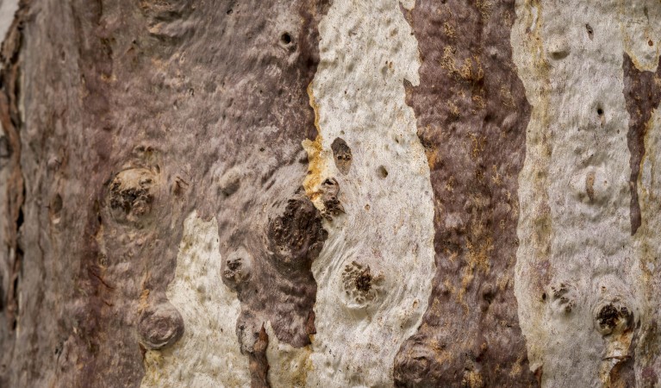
Query: In the real world, how wide is the round bark knot at (296,233)? Answer in mm. A rough figure will do.
Result: 48 millimetres
